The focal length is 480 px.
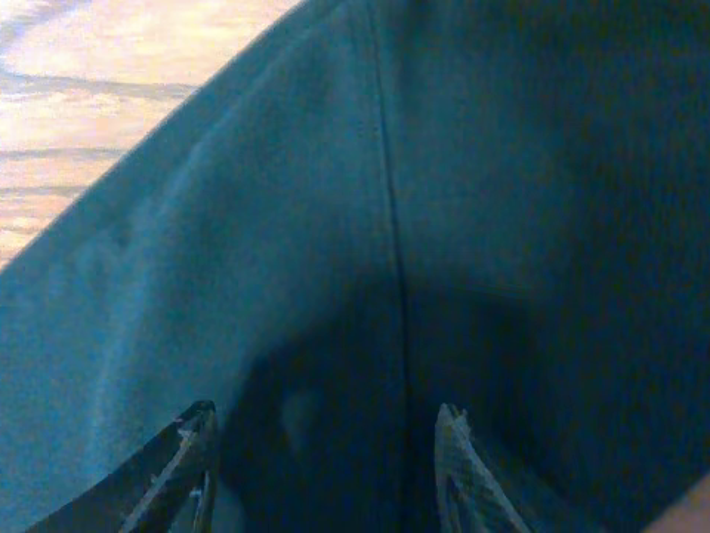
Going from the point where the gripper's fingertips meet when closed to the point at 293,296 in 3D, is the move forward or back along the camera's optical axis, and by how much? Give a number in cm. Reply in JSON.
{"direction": "forward", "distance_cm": 2.1}

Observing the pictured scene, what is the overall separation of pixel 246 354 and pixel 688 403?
94mm

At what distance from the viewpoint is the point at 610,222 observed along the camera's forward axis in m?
0.110

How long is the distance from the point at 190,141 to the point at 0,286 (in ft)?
0.217

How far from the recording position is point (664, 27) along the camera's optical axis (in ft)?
0.388

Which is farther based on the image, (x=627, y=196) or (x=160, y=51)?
(x=160, y=51)

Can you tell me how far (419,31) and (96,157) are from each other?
0.314 ft

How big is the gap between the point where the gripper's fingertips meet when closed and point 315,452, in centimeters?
1.5

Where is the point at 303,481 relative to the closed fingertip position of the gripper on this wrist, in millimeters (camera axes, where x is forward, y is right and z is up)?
(11, -6, -13)

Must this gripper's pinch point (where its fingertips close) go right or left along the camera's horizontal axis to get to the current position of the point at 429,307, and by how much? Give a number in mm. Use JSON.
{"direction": "right", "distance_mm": 22}

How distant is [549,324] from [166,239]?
94 millimetres

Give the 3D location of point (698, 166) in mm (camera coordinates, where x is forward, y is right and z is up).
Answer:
(110, 76, 22)

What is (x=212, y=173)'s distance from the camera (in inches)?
4.89

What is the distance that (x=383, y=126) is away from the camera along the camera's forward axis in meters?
0.123

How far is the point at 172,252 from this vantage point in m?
0.120

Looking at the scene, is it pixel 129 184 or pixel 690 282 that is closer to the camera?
pixel 690 282

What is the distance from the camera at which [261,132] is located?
0.126 meters

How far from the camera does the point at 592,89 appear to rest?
0.118 meters

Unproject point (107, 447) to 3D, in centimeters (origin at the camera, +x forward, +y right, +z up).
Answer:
(11.4, -6.1, -4.4)

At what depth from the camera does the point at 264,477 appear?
0.107 meters

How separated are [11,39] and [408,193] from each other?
0.141m

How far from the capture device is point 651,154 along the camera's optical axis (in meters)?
0.112

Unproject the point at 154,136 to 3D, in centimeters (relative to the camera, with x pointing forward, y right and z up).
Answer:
(13.1, -5.6, 3.6)

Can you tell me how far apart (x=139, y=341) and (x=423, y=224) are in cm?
7.6
